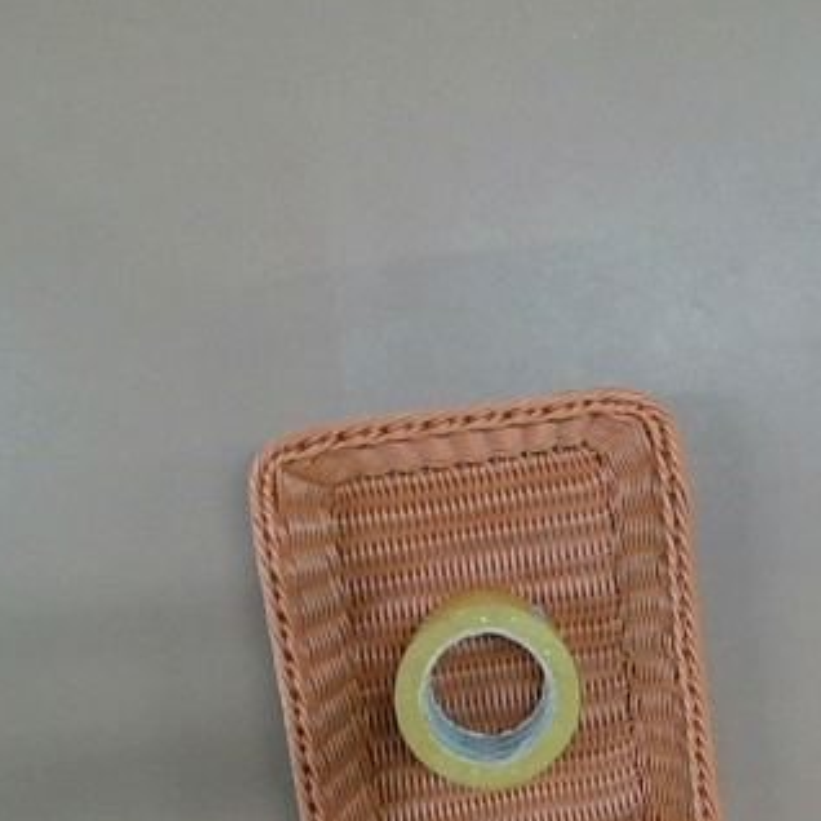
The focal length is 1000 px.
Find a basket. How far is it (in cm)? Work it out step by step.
Location: (548, 502)
Opposite edges: (286, 718), (701, 662)
Span in pixels = √((701 − 286)² + (718 − 662)²) = 419 px
Physical span ≈ 23.8 cm
Distance from the camera = focal length × physical span ÷ span in pixels = 1000 × 23.8 ÷ 419 = 56.8 cm
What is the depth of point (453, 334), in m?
0.602
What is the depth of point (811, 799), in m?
0.656
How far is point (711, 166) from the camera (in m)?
0.596
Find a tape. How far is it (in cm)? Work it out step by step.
Location: (481, 760)
Opposite edges: (441, 772), (538, 611)
Span in pixels = √((538 − 441)² + (772 − 611)²) = 188 px
Physical span ≈ 11.4 cm
Distance from the camera = focal length × physical span ÷ span in pixels = 1000 × 11.4 ÷ 188 = 60.6 cm
